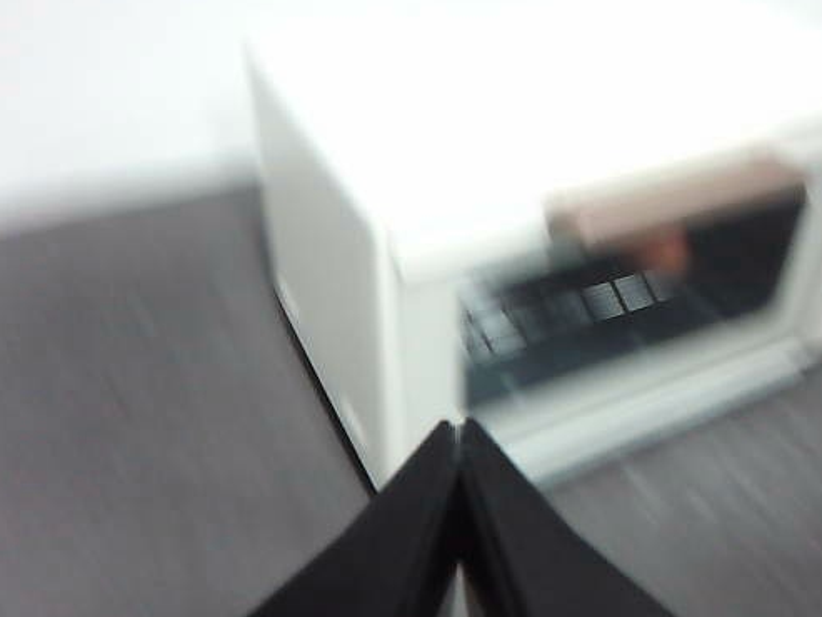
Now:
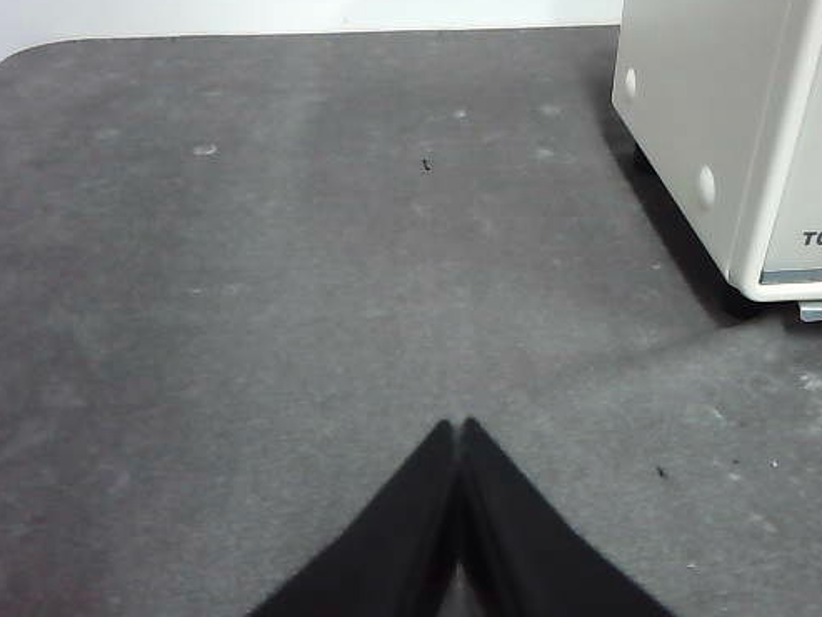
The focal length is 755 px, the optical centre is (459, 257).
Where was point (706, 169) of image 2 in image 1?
[348, 400]
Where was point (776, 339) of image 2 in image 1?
hidden
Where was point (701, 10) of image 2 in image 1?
[321, 279]
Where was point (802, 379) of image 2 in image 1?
hidden
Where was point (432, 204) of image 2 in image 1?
[123, 433]
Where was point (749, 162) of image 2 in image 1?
[371, 417]
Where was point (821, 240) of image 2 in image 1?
hidden
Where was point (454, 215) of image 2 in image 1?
[146, 443]
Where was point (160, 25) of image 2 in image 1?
out of view
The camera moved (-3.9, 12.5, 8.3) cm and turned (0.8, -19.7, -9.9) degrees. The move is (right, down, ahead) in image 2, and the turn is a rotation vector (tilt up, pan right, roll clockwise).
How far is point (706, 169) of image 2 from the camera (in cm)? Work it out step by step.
Match in image 1: (348, 400)
Lens distortion: small
Corrected for the turn = (348, 400) rotated by (-0.8, 19.7, 9.9) degrees = (585, 413)
Disparity in y = 413 − 169 = 244 px
Pixels from centre = 413 − 257 = 156 px
Depth = (focal length × move down − pixels from centre × move ahead) ÷ disparity = (755 × 12.5 − 156 × 8.3) ÷ 244 = (9437.5 − 1294.8) ÷ 244 = 8142.7 ÷ 244 = 33.4 cm
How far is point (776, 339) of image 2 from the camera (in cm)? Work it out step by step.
Match in image 1: hidden, so can't triangulate
Depth ≈ 33.3 cm
